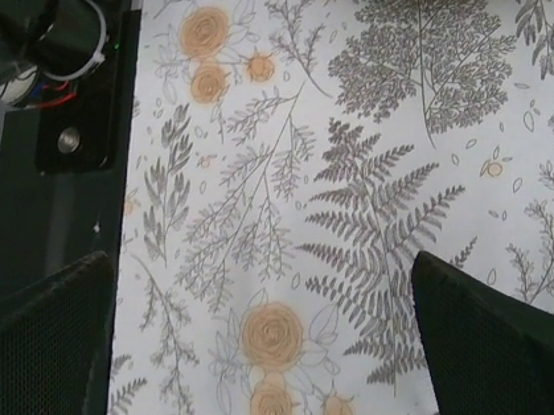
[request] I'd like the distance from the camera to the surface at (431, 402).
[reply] 0.277 metres.
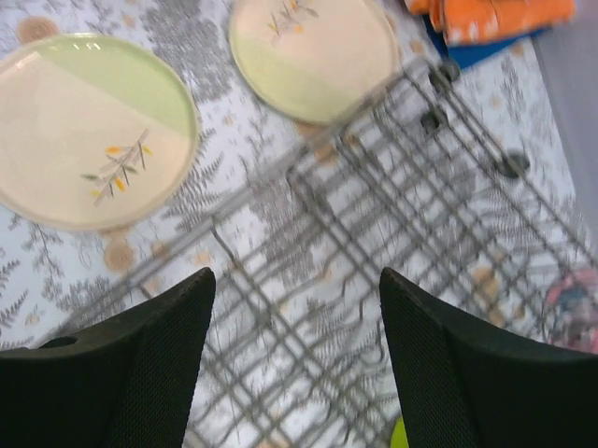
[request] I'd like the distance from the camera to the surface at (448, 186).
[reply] 0.454 metres.
